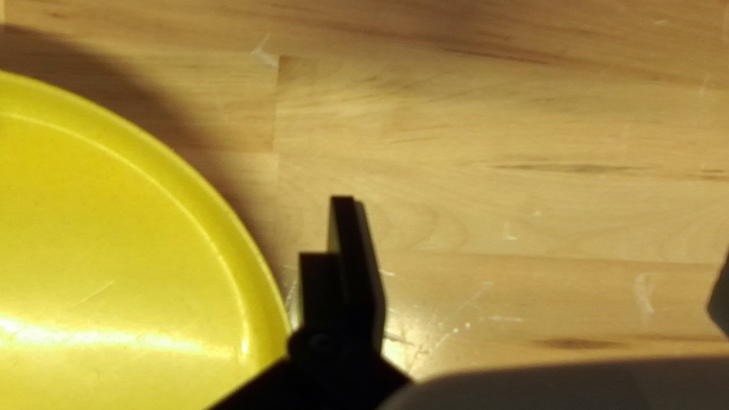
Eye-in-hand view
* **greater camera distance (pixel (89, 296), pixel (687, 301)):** pixel (687, 301)
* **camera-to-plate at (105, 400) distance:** 24.3 cm
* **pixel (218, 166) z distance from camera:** 23.6 cm
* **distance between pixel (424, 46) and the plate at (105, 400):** 18.6 cm
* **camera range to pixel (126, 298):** 23.5 cm
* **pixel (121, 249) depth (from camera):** 23.1 cm
